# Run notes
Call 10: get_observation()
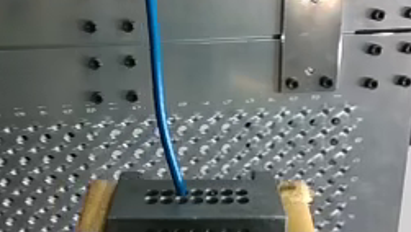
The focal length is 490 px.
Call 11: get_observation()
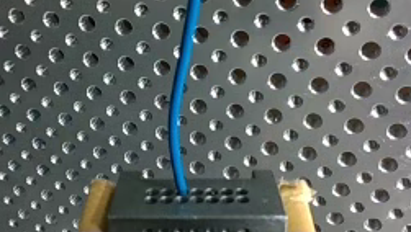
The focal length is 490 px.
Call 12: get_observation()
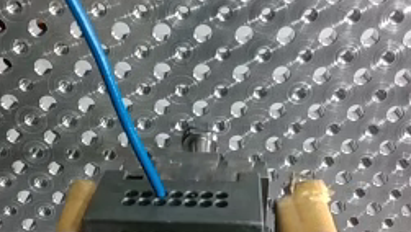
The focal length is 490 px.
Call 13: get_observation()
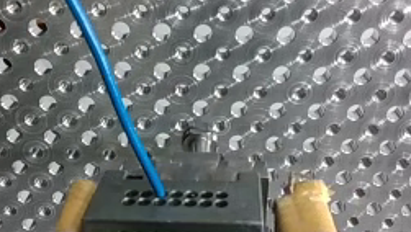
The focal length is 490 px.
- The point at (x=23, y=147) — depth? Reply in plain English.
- 267 millimeters from the camera.
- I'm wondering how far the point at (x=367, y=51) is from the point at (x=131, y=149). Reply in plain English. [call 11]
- It's about 140 millimeters.
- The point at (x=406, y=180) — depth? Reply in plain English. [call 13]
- It's roughly 276 millimeters from the lens.
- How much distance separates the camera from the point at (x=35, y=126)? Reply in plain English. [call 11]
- Close to 295 millimeters.
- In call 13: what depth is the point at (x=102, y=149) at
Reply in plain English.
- Approximately 268 millimeters.
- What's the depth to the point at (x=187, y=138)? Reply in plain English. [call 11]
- Looks like 276 millimeters.
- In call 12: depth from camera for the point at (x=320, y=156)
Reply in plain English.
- It's 269 millimeters away.
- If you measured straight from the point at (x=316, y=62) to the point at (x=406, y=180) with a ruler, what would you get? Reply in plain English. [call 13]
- roughly 89 millimeters
